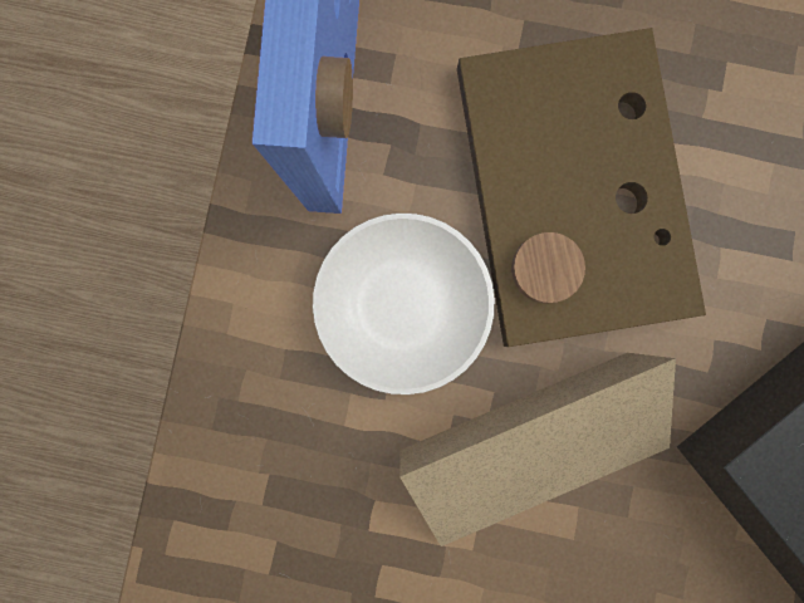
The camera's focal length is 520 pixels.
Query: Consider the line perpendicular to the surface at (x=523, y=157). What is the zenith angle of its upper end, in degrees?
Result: approximately 0°
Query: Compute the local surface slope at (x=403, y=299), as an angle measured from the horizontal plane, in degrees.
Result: approximately 0°
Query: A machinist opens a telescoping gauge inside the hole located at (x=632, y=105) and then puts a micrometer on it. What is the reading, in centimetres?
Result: approximately 1.7 cm
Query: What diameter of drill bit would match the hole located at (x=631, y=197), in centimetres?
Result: approximately 1.9 cm
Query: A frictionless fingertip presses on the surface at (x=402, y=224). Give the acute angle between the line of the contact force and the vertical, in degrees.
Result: approximately 51°
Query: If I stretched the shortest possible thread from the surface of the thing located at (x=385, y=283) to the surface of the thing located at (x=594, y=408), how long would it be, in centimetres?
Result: approximately 2.8 cm
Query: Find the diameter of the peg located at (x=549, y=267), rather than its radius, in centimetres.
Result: approximately 4.0 cm
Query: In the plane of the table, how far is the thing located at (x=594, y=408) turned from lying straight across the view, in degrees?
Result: approximately 23°
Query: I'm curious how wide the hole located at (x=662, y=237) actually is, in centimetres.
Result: approximately 1.0 cm
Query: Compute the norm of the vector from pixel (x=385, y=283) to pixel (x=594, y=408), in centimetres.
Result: approximately 13.6 cm
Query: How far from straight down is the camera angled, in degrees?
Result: approximately 3°
